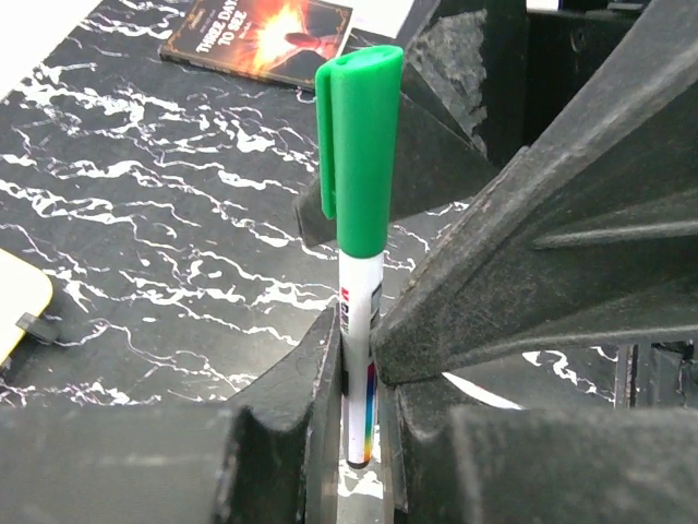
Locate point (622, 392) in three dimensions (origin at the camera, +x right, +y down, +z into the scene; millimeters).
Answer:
(239, 114, 399)

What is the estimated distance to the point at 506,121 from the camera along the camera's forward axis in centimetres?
14.3

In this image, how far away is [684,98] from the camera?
7.2 cm

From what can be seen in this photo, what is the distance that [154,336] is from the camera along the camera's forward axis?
0.41 m

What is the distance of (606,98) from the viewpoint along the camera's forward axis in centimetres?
6.9

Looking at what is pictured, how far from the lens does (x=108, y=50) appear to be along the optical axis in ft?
1.94

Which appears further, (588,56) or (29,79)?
(29,79)

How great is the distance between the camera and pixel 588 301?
0.09 metres

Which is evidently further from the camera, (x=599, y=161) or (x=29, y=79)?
(x=29, y=79)

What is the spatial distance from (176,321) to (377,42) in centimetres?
43.4

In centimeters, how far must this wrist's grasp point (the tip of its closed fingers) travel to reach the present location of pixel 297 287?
29.6

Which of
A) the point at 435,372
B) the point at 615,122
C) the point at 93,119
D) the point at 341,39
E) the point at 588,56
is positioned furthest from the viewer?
the point at 341,39

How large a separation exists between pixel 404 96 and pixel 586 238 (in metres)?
0.07

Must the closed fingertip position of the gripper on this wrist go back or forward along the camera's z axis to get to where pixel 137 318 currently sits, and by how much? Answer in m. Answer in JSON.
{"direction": "forward", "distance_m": 0.272}

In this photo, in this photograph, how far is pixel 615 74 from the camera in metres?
0.07

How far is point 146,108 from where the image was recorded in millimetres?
544

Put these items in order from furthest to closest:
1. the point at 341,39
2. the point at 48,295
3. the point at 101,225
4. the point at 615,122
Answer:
the point at 341,39 > the point at 101,225 > the point at 48,295 > the point at 615,122

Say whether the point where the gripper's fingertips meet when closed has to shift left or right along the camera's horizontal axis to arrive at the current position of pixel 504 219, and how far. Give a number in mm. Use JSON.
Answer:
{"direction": "right", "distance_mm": 21}

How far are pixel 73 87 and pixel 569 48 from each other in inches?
23.38

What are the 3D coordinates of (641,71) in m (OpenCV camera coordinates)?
(0.042, -0.028, 0.066)

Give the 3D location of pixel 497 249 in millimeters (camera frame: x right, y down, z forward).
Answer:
(24, -2, 76)

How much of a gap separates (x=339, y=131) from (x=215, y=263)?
15.29 inches

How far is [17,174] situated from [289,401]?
1.777 ft

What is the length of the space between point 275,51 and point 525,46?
0.51 meters

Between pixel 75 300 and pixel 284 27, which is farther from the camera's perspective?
pixel 284 27

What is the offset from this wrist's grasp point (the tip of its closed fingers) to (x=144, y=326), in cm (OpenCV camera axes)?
(-18.2, 3.7, 26.8)

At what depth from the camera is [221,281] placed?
1.448 feet
